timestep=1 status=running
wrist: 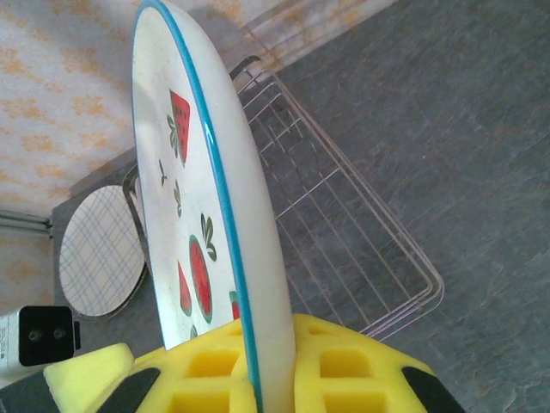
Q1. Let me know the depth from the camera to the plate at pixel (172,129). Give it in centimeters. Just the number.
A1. 15.2

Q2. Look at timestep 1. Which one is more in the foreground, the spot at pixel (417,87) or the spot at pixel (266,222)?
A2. spot at pixel (266,222)

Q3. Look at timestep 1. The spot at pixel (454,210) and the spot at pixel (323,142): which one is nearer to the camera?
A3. spot at pixel (454,210)

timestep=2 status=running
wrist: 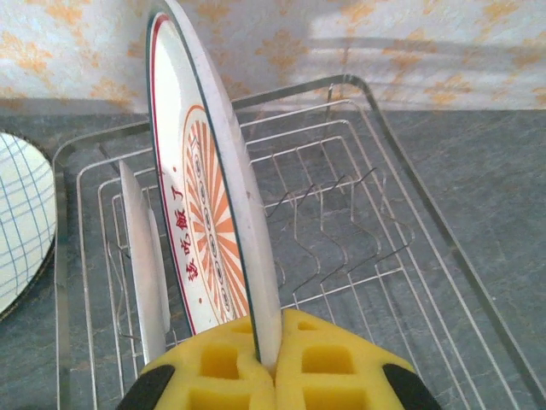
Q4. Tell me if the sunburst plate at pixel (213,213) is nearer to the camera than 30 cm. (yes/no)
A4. yes

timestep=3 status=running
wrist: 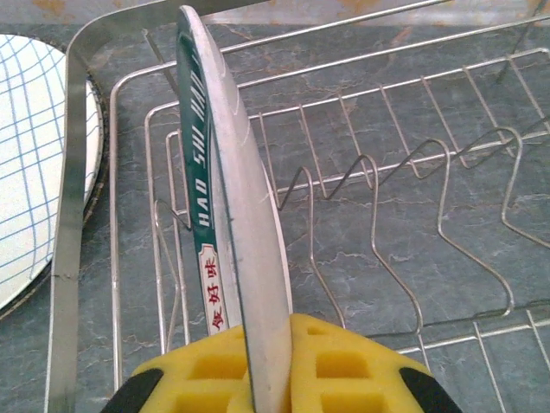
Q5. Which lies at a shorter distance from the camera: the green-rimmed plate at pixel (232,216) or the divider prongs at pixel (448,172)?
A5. green-rimmed plate

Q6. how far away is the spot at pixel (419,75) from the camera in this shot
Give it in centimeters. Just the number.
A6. 26.8

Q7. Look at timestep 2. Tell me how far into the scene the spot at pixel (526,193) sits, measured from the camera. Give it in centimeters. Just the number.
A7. 40.9

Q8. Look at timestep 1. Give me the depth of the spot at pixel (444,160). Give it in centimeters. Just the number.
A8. 43.7

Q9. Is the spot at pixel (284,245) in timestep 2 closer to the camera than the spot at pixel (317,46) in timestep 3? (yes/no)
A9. no

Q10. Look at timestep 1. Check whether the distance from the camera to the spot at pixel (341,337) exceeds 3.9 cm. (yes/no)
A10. yes

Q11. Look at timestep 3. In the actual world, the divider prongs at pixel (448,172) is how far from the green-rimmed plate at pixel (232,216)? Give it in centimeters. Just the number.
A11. 22.5

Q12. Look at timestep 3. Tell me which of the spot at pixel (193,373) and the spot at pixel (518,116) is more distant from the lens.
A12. spot at pixel (518,116)

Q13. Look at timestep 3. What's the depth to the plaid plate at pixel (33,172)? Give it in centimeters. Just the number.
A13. 25.1

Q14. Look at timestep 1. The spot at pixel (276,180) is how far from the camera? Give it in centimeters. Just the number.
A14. 54.7

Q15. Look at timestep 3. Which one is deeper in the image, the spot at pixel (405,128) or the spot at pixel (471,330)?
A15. spot at pixel (405,128)

